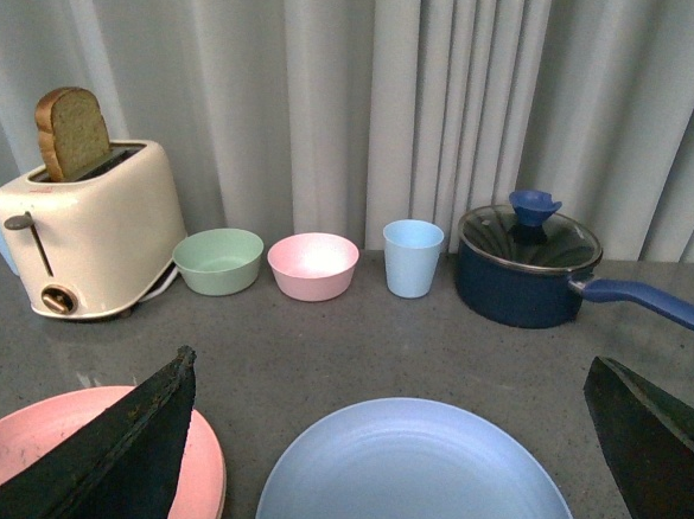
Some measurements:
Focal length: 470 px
Question: I'd like to know the distance between pixel (675, 57) and pixel (318, 39). Answer in m. Digits only.
Answer: 0.437

Question: From the camera, how far is pixel (364, 298) in m? Digits only.
Answer: 0.611

Question: Work out how far pixel (675, 57) is from the camera's viewpoint. Answer in m. Digits only.
Answer: 0.574

Question: Where along the depth axis is pixel (530, 20), counting from the camera in m? Digits only.
Answer: 0.555

Question: Work out whether pixel (32, 234) or pixel (672, 476) is the more distant one.
Answer: pixel (32, 234)

Question: Please tell me the depth of pixel (318, 39) as seen from the camera. Answer in m. Digits only.
Answer: 0.570

